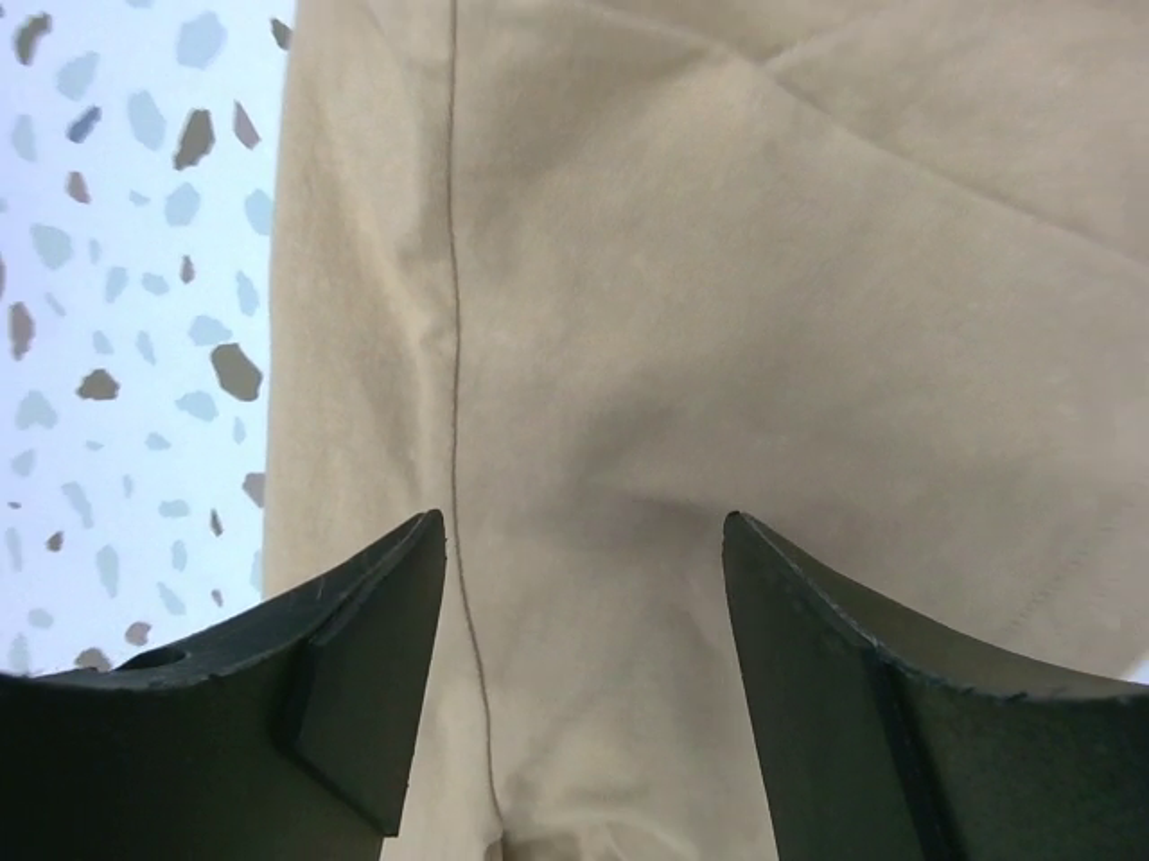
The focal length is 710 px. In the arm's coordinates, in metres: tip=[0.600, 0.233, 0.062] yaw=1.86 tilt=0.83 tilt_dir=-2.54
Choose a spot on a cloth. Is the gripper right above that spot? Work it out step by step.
Cloth: at (632, 269)
Where the gripper would land: (629, 495)
Gap right in the image ≈ 0.002 m
Gap up in the image ≈ 0.058 m
Image right, in the arm's axes = (cos(yaw), sin(yaw)) = (cos(1.86), sin(1.86)) = (-0.285, 0.958)
Image up, in the arm's axes = (-sin(yaw), cos(yaw)) = (-0.958, -0.285)
Move = gap right × image right + gap up × image up = 0.002 × (-0.285, 0.958) + 0.058 × (-0.958, -0.285) = (-0.056, -0.015) m
Target = tip + move = (0.600, 0.233) + (-0.056, -0.015) = (0.544, 0.218) m
Length of the move = √((-0.056)² + (-0.015)²) = 0.058 m
Lined up (within 0.02 m)? 0.058 ≥ 0.02, so no
